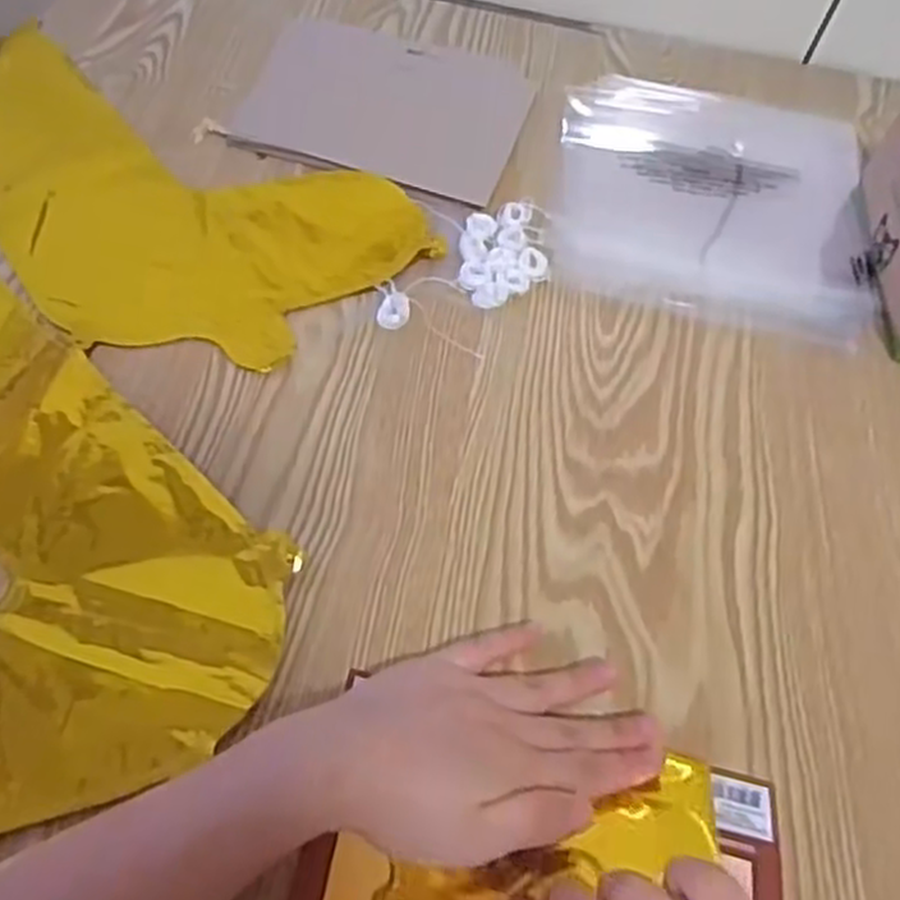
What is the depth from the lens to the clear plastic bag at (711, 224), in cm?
64.1
